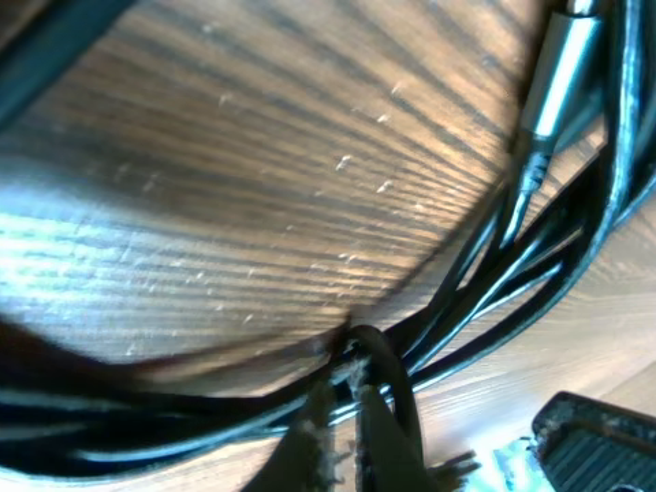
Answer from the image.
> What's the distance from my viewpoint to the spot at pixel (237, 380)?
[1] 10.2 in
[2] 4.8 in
2
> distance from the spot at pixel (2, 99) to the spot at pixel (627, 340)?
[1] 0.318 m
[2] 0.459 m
2
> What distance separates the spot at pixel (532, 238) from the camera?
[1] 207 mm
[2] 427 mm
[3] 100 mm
3
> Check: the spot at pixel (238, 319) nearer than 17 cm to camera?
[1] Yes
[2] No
1
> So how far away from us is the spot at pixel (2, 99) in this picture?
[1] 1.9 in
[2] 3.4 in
1
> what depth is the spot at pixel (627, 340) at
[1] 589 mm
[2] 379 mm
2
